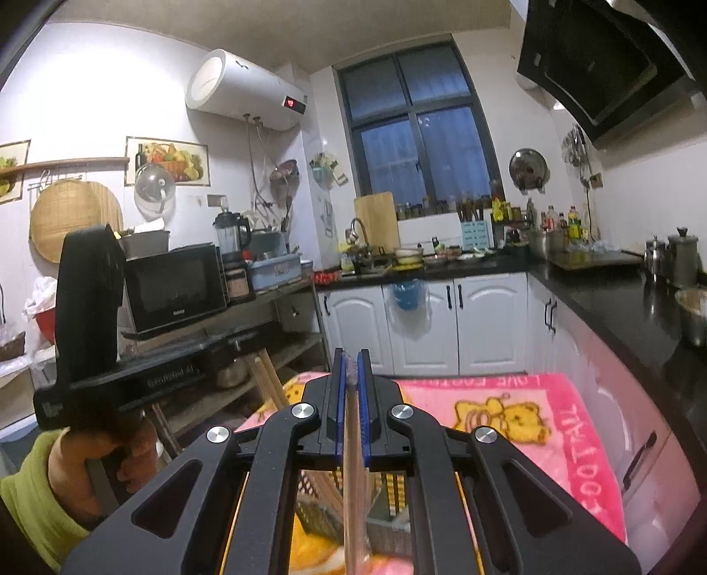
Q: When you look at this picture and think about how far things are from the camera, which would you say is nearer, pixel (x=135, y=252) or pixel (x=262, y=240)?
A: Pixel (x=135, y=252).
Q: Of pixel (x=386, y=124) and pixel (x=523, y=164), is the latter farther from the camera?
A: No.
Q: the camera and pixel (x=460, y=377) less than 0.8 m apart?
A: No.
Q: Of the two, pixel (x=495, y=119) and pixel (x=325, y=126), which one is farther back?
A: Pixel (x=325, y=126).
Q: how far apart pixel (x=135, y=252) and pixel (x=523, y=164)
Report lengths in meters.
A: 2.23 m.
